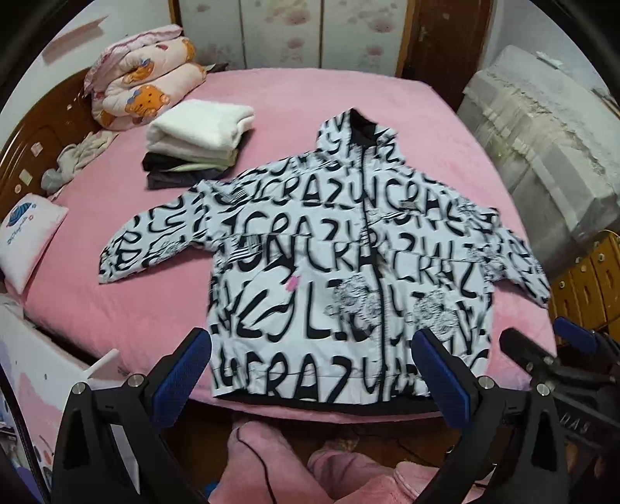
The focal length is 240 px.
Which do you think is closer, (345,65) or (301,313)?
(301,313)

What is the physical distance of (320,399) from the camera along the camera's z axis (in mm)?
354

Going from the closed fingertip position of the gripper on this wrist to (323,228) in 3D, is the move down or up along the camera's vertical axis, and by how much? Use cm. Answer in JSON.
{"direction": "up", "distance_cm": 10.6}

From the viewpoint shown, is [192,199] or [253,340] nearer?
[253,340]

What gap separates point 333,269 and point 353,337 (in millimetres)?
133

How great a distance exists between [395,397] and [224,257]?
1.370 feet

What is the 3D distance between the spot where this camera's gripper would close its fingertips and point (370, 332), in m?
0.283

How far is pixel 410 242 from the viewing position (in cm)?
50.0

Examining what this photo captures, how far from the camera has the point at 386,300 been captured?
0.409 m

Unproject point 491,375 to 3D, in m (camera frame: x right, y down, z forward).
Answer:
(0.381, 0.237, 0.351)

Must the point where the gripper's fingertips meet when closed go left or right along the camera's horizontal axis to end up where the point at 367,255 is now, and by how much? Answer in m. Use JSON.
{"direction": "right", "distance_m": 0.120}

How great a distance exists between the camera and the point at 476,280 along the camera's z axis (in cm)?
43.6

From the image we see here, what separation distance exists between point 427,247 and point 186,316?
525 millimetres

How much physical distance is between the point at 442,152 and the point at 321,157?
0.474 meters

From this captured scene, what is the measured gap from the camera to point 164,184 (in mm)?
596

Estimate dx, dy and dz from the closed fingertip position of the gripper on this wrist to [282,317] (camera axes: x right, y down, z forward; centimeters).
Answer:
(-4.6, 6.2, 28.1)

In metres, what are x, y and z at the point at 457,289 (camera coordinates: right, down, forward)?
(0.307, 0.057, 0.428)

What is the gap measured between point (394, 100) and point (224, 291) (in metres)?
1.170

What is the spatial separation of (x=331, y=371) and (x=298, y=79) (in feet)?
4.624

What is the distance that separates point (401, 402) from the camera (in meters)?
0.345

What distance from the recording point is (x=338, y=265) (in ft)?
1.498

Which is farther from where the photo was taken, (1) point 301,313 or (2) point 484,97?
(2) point 484,97

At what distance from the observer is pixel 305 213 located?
528mm

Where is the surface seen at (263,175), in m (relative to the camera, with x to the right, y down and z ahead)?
(-0.120, -0.228, 0.591)

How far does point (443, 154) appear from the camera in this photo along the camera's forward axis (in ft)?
2.296

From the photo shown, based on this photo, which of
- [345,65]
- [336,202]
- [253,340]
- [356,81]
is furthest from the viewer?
[345,65]

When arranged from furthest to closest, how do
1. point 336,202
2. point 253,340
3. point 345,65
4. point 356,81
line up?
point 345,65 → point 356,81 → point 336,202 → point 253,340
